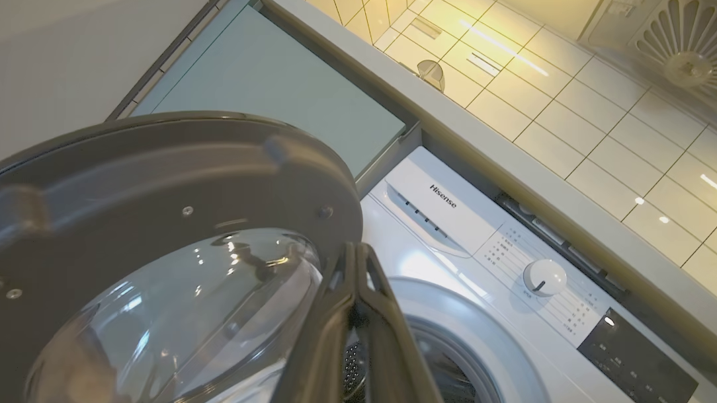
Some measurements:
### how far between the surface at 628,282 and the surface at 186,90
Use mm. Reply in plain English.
The 3D distance between the surface at 628,282 and the surface at 186,90 comes to 880 mm.

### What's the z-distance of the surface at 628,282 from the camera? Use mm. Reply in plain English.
In this image, the depth of the surface at 628,282 is roughly 455 mm.

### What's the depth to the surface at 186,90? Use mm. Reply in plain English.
Looking through the camera, the surface at 186,90 is about 707 mm away.

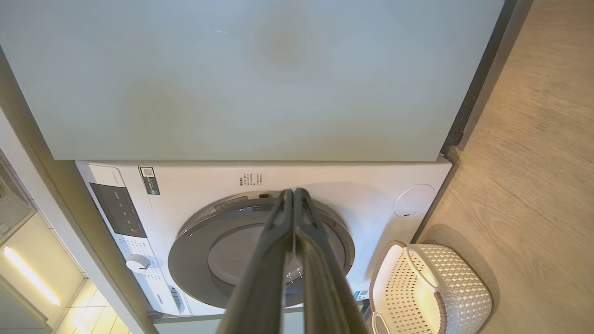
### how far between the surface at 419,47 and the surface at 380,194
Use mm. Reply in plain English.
The 3D distance between the surface at 419,47 and the surface at 380,194 comes to 320 mm.

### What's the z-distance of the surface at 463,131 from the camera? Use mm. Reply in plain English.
In this image, the depth of the surface at 463,131 is roughly 514 mm.

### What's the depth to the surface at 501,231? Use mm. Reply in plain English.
Looking through the camera, the surface at 501,231 is about 440 mm away.

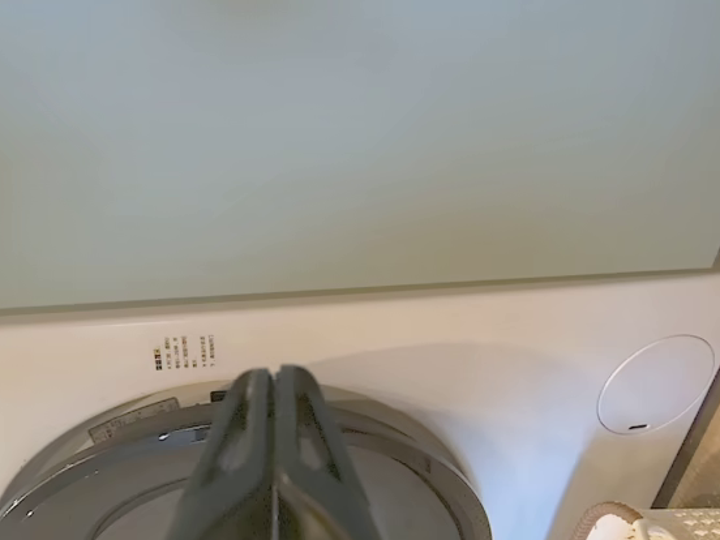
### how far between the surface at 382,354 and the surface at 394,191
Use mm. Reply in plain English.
The 3D distance between the surface at 382,354 and the surface at 394,191 comes to 134 mm.

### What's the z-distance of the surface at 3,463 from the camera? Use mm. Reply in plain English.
In this image, the depth of the surface at 3,463 is roughly 456 mm.

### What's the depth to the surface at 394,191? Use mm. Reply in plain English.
Looking through the camera, the surface at 394,191 is about 436 mm away.

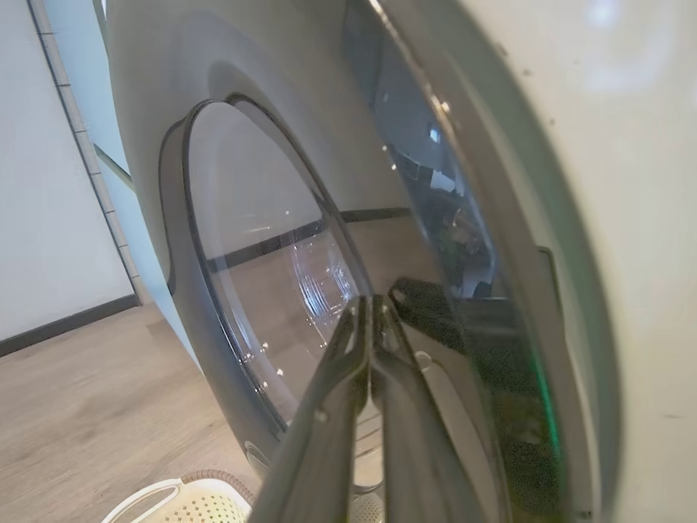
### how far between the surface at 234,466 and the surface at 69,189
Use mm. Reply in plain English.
The 3D distance between the surface at 234,466 and the surface at 69,189 comes to 788 mm.

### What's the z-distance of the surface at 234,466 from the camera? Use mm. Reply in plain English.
In this image, the depth of the surface at 234,466 is roughly 673 mm.

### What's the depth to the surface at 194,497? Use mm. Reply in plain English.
Looking through the camera, the surface at 194,497 is about 494 mm away.

